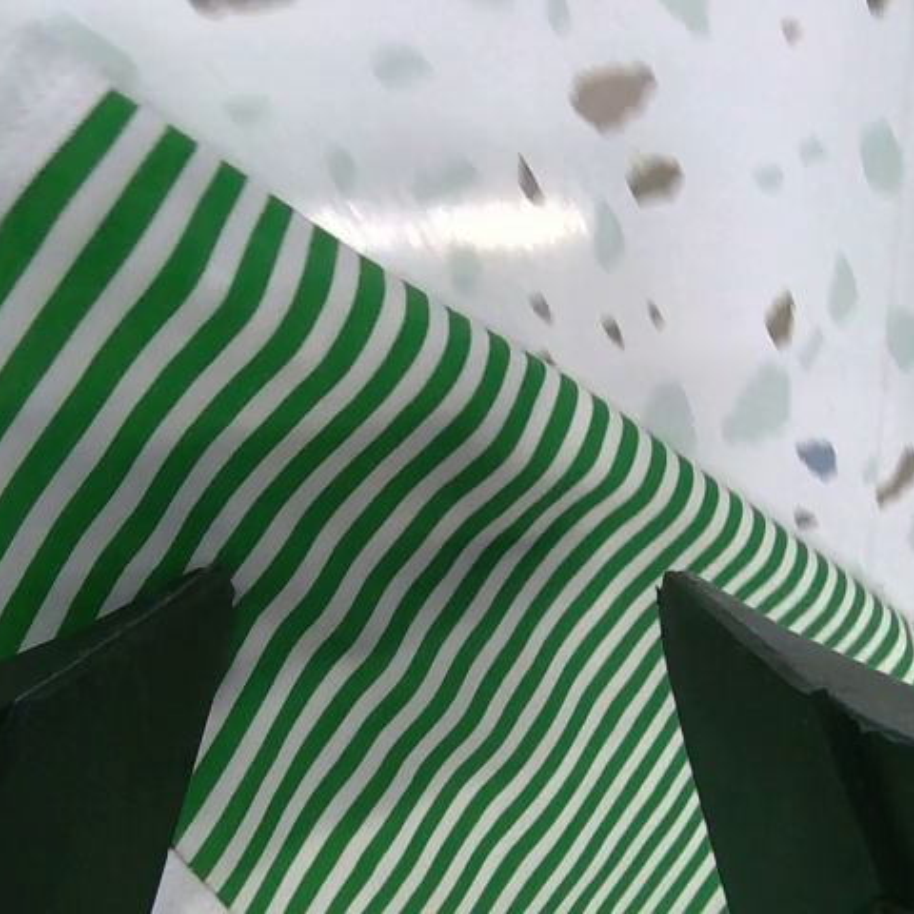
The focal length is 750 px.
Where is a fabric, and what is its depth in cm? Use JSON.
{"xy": [160, 381], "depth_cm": 13.0}
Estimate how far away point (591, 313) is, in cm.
16.9
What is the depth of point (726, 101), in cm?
16.9
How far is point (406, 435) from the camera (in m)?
0.149
